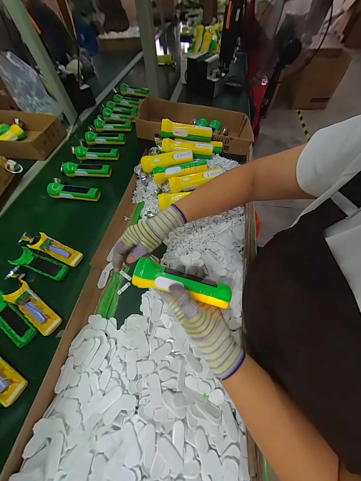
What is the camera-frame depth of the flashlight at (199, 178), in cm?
50.6
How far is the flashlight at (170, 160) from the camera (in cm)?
52.9
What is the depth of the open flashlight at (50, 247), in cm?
48.6
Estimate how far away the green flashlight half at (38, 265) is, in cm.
46.9
